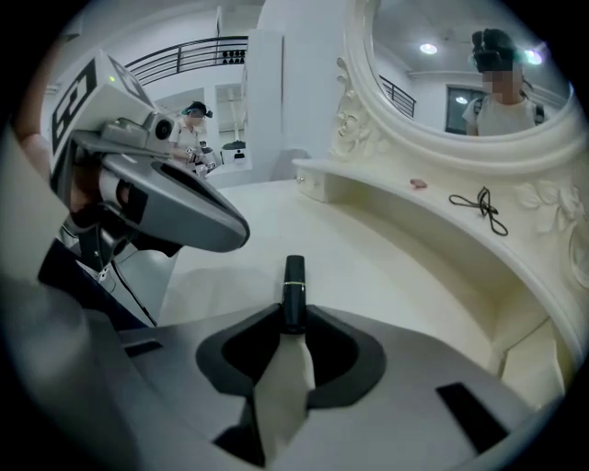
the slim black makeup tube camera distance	12 centimeters
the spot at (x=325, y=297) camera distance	13 centimeters
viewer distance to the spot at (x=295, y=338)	9 centimeters
